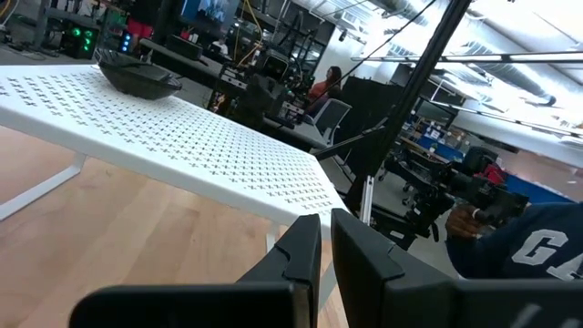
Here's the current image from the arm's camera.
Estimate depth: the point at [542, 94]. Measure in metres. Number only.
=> 3.943
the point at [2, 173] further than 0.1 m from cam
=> yes
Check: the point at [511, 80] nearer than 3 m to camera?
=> no
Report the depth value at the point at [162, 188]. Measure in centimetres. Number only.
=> 44.8
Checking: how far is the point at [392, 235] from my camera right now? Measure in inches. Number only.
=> 37.5
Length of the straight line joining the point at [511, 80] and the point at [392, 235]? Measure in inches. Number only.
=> 168.5
